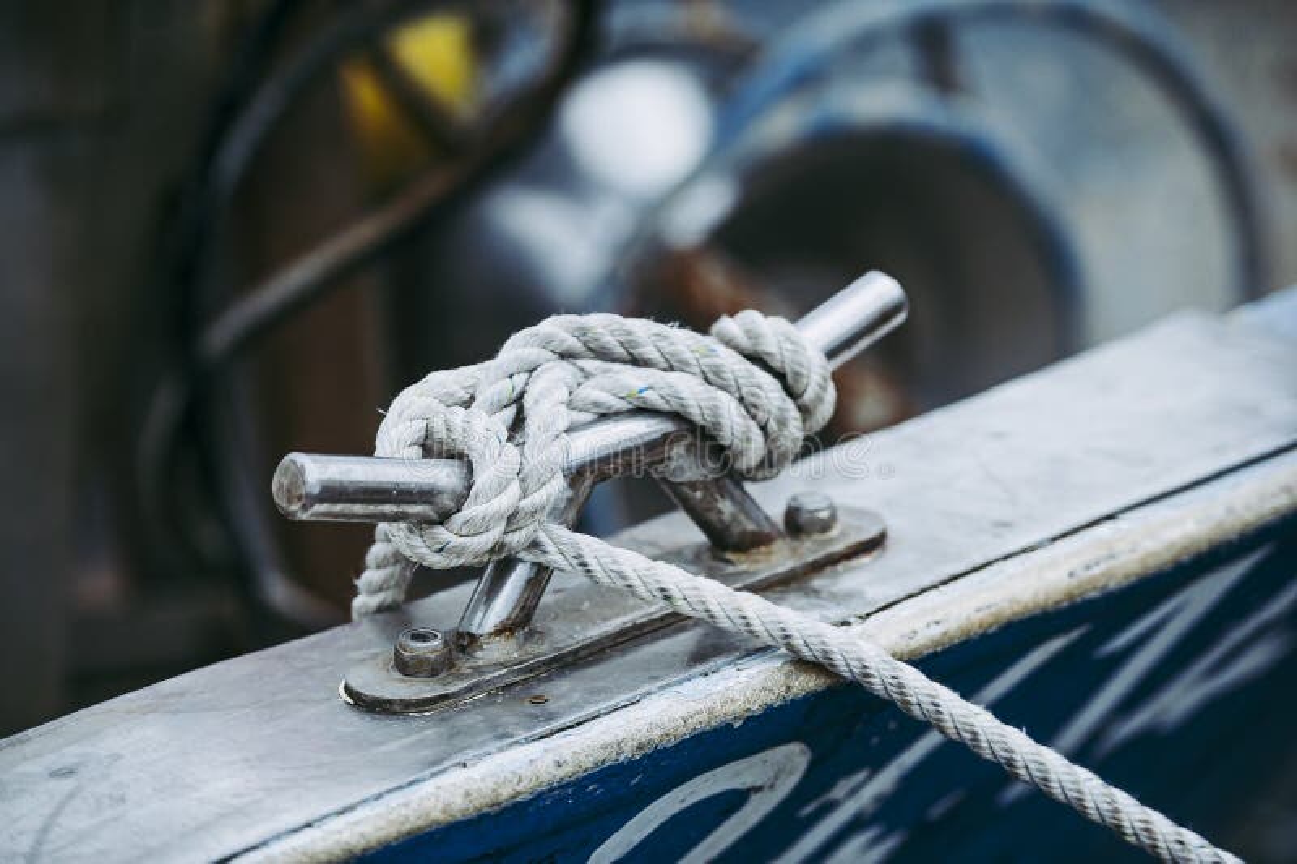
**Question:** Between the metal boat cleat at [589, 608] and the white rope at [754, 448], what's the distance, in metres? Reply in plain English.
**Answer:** The estimated distance from the white rope at [754, 448] to the metal boat cleat at [589, 608] is 0.078 m.

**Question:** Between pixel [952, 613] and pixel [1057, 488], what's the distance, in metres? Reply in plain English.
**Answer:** The estimated distance from pixel [1057, 488] to pixel [952, 613] is 0.104 m.

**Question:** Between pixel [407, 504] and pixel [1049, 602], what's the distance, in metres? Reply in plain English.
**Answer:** The estimated distance from pixel [1049, 602] to pixel [407, 504] is 0.236 m.

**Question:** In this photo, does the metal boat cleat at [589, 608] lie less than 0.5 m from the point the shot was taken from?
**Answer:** no

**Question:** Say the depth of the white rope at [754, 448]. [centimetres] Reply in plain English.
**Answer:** The estimated depth of the white rope at [754, 448] from the camera is 66.2 cm.

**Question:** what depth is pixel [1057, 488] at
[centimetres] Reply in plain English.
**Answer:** The camera sees pixel [1057, 488] at a depth of 74.8 cm.

